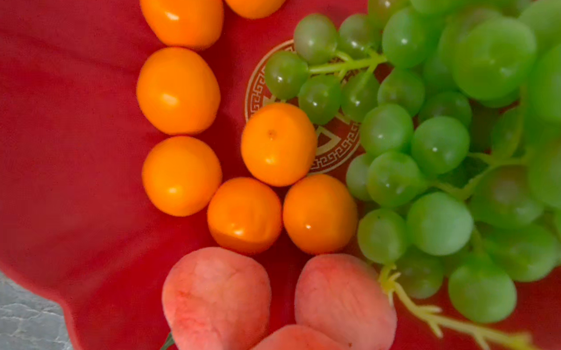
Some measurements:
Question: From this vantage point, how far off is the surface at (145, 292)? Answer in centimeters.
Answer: 12.0 centimeters

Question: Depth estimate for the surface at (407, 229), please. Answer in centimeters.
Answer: 9.7 centimeters

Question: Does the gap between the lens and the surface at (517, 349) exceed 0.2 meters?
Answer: no

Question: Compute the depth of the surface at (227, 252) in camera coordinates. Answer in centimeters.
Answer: 10.9 centimeters

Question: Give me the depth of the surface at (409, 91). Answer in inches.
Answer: 4.6 inches

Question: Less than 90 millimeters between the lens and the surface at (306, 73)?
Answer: no

